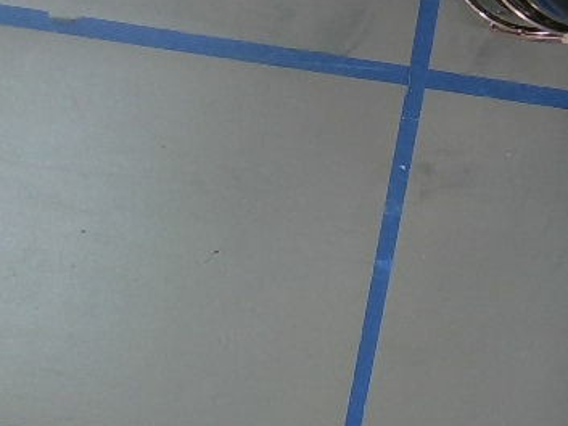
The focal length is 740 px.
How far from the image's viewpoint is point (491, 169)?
396 millimetres

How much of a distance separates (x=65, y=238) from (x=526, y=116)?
0.848 feet

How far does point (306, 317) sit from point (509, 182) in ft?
0.45

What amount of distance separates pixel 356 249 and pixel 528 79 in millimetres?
130

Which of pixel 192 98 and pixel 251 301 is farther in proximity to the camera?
pixel 251 301

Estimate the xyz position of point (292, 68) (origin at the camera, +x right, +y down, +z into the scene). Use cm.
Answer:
(0.4, -7.5, 38.8)

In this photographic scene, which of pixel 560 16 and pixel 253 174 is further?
pixel 253 174

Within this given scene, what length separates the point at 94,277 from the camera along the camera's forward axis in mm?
422

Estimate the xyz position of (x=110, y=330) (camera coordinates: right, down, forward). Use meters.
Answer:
(-0.098, 0.067, 0.430)

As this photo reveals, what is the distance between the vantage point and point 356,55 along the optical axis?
1.261ft

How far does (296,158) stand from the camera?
399 millimetres

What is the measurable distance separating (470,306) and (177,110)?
195 mm

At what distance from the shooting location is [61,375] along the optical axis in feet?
1.44

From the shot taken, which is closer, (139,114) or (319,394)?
(139,114)

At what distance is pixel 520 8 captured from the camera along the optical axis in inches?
10.53

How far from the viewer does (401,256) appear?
16.18 inches

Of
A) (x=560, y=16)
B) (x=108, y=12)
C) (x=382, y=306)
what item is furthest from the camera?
(x=382, y=306)

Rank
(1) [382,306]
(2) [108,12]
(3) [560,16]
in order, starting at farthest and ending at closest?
(1) [382,306] → (2) [108,12] → (3) [560,16]

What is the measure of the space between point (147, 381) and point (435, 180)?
0.661 feet

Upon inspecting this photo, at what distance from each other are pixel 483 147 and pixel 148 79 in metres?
0.18

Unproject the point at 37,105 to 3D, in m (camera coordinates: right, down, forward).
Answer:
(-0.128, -0.056, 0.399)

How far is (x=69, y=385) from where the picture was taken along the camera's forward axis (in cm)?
43.9

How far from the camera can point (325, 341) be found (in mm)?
426
